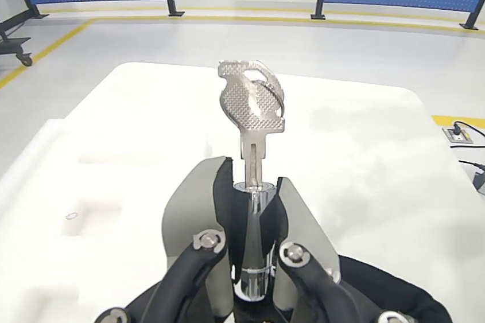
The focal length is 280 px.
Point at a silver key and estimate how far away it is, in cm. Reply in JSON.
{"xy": [252, 104], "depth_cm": 11.0}
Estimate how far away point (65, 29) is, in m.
2.50
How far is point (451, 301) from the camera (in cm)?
24.9
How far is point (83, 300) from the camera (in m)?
0.21
